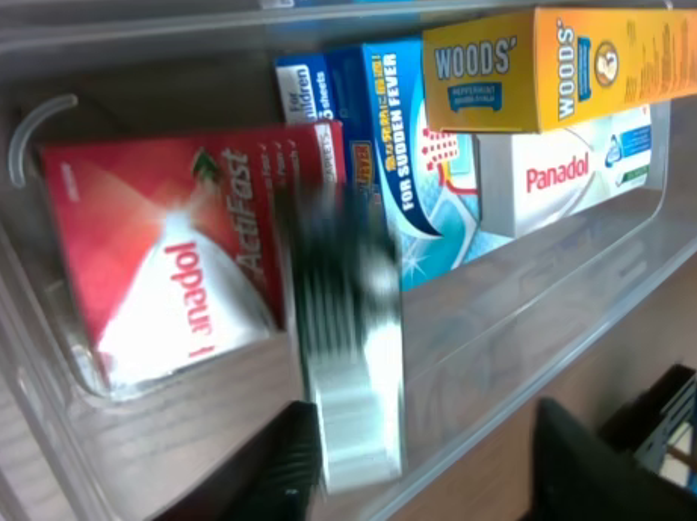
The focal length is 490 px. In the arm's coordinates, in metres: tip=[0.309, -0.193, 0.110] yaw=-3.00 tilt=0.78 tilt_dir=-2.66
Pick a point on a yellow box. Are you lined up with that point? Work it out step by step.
Yellow box: pixel (545, 68)
Where the gripper would land if it went straight down: (225, 310)
Offset right in the image ≈ 0.092 m
Offset up in the image ≈ 0.078 m
Image right, in the arm's axes = (cos(yaw), sin(yaw)) = (cos(-3.00), sin(-3.00)) = (-0.990, -0.141)
Image up, in the arm's axes = (-sin(yaw), cos(yaw)) = (0.141, -0.990)
Move = offset right * image right + offset up * image up = 0.092 * (-0.990, -0.141) + 0.078 * (0.141, -0.990) = (-0.080, -0.090) m
Goal = tip + move = (0.309, -0.193) + (-0.080, -0.090) = (0.229, -0.283) m
Length of the move = sqrt((-0.080)^2 + (-0.090)^2) = 0.120 m
Lined up (within 0.02 m)? 0.120 >= 0.02, so no
